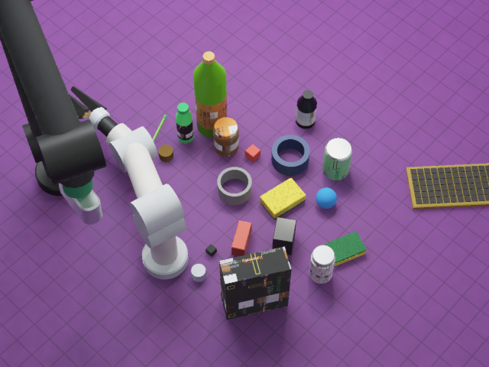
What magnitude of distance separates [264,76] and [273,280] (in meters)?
0.769

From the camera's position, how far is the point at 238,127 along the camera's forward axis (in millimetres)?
2583

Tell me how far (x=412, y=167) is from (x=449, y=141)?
15.1 centimetres

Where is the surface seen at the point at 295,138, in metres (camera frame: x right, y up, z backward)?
(0.141, 0.124, -2.606)

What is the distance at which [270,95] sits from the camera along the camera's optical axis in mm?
2743

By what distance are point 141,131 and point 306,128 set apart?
0.488 meters

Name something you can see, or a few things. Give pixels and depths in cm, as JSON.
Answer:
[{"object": "ball", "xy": [326, 198], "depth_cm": 250.1}]

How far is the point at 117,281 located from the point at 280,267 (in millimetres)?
472

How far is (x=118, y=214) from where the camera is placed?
2.536 m

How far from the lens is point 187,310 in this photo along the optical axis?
7.843 ft

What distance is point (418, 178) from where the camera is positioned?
8.459 ft

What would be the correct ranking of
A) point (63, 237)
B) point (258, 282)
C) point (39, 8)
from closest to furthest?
point (258, 282) → point (63, 237) → point (39, 8)

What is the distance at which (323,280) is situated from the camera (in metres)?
2.406

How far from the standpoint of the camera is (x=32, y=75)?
74.56 inches

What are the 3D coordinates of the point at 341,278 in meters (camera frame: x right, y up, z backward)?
(0.253, -0.247, -2.436)

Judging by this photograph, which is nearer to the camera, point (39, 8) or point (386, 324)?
point (386, 324)

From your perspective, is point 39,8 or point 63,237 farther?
point 39,8

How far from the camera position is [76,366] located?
2312 mm
